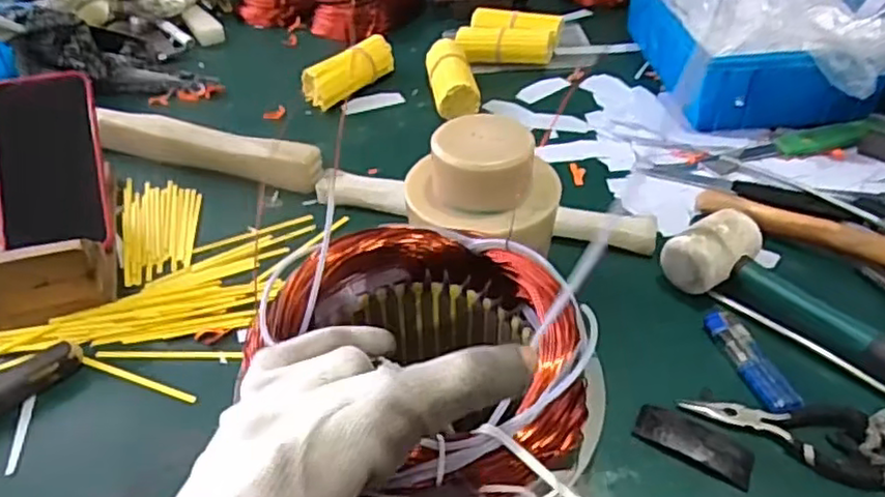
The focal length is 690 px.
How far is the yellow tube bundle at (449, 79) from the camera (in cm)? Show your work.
Edges: (441, 38), (461, 116)
Real span ≈ 9.0 cm
Span in pixels = √((461 − 441)² + (116 − 38)²) = 81 px
Depth = focal length × real span ÷ span in pixels = 690 × 9.0 ÷ 81 = 76.7 cm
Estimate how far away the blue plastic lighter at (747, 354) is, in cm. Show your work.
Edges: (710, 311), (789, 411)
Real span ≈ 8.8 cm
Span in pixels = √((789 − 710)² + (411 − 311)²) = 127 px
Depth = focal length × real span ÷ span in pixels = 690 × 8.8 ÷ 127 = 47.8 cm
